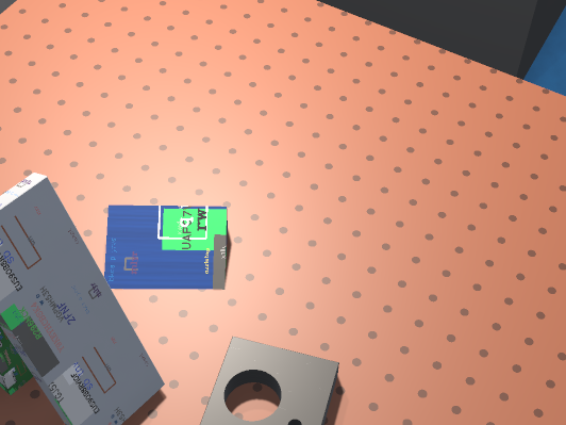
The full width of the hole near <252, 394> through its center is 49 millimetres.
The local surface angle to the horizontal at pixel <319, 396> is 0 deg.
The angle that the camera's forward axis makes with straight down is 39 deg.
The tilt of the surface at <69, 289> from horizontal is 62 deg.
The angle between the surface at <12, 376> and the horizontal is 90 deg.
